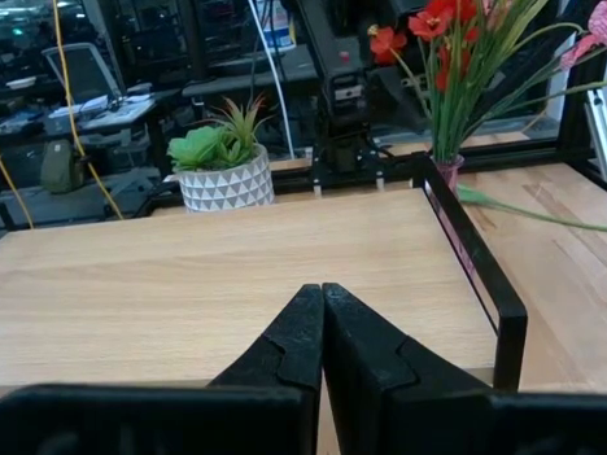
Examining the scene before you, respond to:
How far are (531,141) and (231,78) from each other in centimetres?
70.6

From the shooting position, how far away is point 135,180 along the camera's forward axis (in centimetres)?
304.9

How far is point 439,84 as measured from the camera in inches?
18.22

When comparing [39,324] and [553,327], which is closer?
[39,324]

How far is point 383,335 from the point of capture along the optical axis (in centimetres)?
7.6

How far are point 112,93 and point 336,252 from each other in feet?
8.274

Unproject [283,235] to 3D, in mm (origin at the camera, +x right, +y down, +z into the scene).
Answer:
(-17, 6, 330)

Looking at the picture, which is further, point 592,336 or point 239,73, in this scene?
point 239,73

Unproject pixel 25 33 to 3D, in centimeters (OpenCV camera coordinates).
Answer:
(-221.4, -155.0, 315.1)

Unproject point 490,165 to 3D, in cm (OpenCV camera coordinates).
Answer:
(32.0, -10.7, 74.8)

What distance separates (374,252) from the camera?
29.2 centimetres

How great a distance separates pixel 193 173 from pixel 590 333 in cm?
46.8

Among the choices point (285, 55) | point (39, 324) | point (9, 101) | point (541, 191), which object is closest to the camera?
point (39, 324)

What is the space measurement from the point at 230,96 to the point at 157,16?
2.522 metres

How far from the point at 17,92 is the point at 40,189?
0.761 meters

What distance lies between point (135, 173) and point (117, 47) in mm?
943

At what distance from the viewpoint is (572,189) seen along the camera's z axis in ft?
2.124

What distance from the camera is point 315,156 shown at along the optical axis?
0.784 meters

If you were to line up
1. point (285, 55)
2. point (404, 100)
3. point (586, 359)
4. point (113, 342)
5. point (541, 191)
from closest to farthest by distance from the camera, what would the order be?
point (113, 342) < point (586, 359) < point (404, 100) < point (541, 191) < point (285, 55)

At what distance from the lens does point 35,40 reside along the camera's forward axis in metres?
3.180

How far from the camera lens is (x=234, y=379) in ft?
0.196

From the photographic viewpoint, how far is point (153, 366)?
0.221 metres
